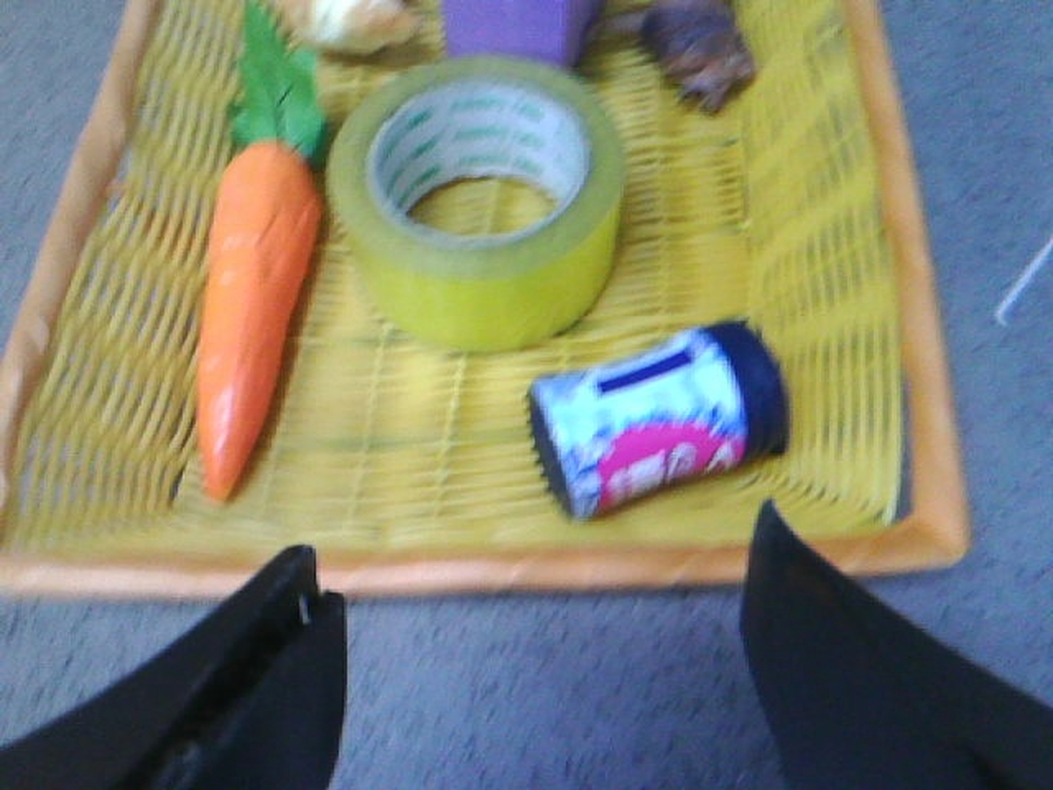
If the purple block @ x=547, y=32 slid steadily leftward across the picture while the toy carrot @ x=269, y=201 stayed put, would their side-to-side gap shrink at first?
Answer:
yes
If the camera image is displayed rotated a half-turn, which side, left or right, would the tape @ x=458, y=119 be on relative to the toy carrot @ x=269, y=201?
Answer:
left
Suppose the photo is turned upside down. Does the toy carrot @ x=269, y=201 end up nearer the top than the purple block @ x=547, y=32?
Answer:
yes
